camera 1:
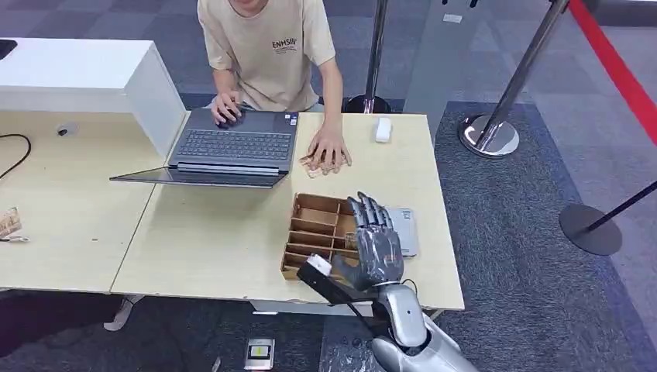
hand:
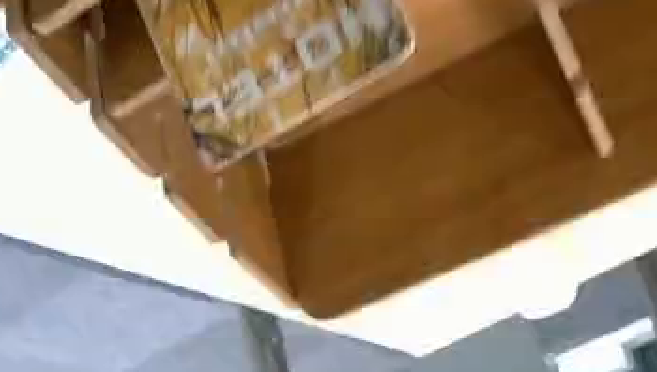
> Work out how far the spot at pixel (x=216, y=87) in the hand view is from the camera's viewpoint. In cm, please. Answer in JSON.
{"result_cm": 18.9}
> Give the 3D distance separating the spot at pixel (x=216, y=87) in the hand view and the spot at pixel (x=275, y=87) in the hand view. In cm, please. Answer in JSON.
{"result_cm": 1.4}
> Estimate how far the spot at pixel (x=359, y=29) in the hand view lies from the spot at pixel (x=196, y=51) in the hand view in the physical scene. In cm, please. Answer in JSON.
{"result_cm": 3.9}
